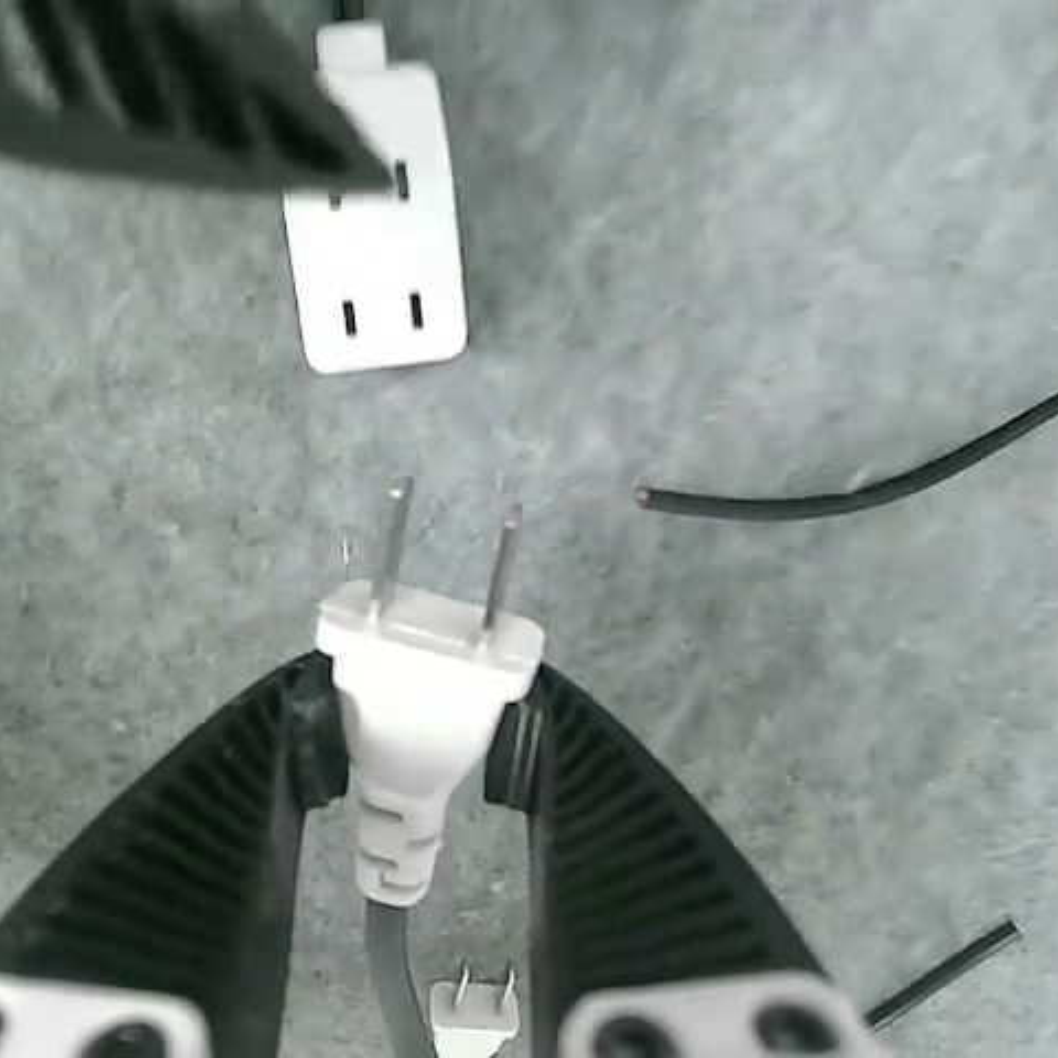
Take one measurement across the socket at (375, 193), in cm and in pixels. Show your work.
Actual span ≈ 3.2 cm
Edge pixels: (283, 204), (452, 184)
Span in the image = √((452 − 283)² + (204 − 184)²) = 170 px
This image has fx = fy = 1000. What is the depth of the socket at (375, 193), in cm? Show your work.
Distance from the camera = focal length × actual span ÷ span in the image = 1000 × 3.2 ÷ 170 = 18.8 cm
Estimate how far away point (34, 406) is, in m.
0.20
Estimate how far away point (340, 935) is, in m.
0.27
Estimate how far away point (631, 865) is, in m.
0.10
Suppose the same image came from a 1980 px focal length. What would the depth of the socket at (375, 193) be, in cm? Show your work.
Distance from the camera = focal length × actual span ÷ span in the image = 1980 × 3.2 ÷ 170 = 37.3 cm
